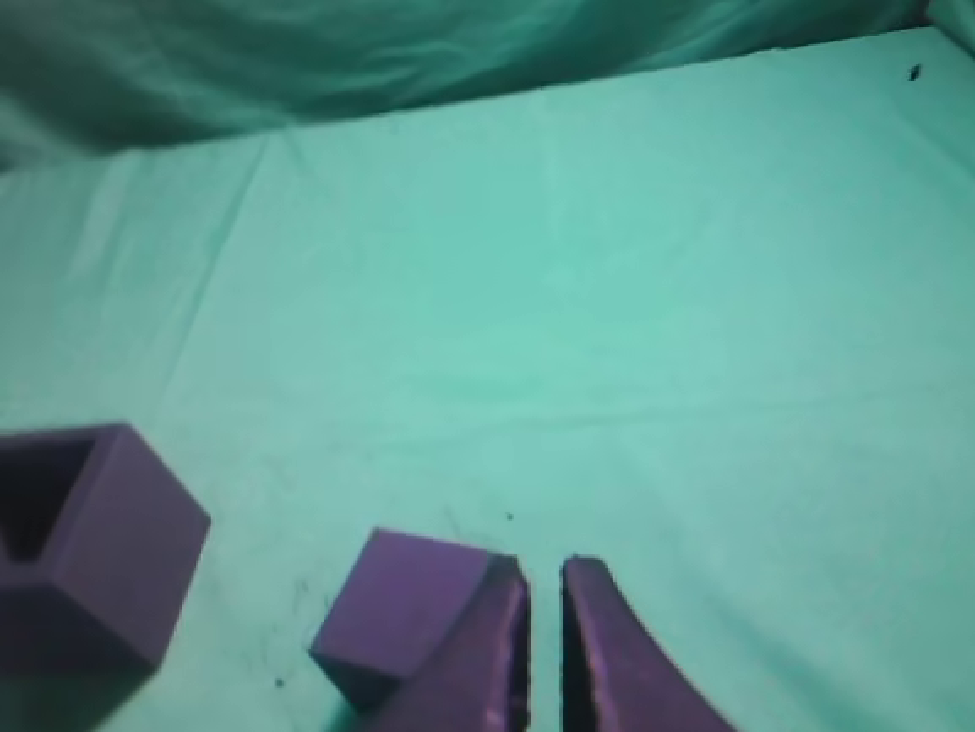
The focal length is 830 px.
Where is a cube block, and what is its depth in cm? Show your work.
Pixel: (401, 606)
Edges: (343, 693), (436, 540)
Span in the image = √((436 − 343)² + (693 − 540)²) = 179 px
True span ≈ 6.5 cm
Depth = focal length × true span / span in the image = 830 × 6.5 / 179 = 30.1 cm
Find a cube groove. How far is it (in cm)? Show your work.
Pixel: (102, 541)
Edges: (104, 425), (104, 673)
Span in the image = 673 − 425 = 248 px
True span ≈ 10.7 cm
Depth = focal length × true span / span in the image = 830 × 10.7 / 248 = 35.8 cm
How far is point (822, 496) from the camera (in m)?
0.37
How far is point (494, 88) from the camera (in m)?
0.70
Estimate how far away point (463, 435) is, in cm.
42.8
